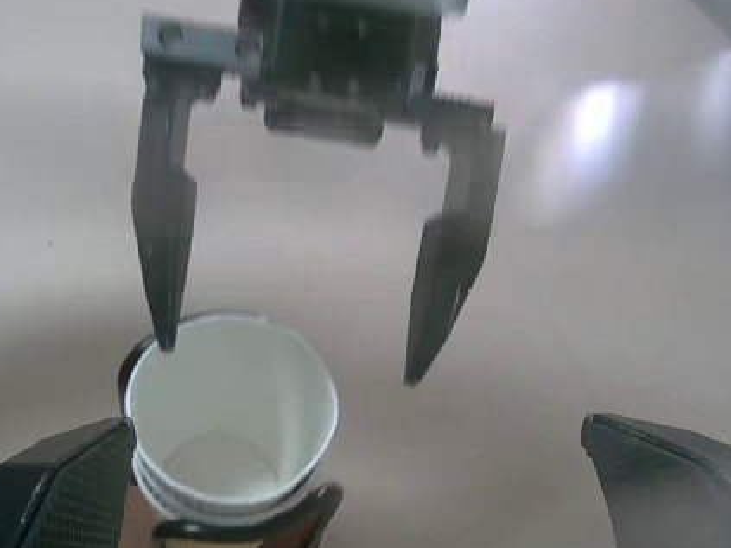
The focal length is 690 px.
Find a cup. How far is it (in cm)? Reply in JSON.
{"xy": [232, 426], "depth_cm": 28.2}
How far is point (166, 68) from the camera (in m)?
0.172
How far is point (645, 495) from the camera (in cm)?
8.6
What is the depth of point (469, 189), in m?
0.179
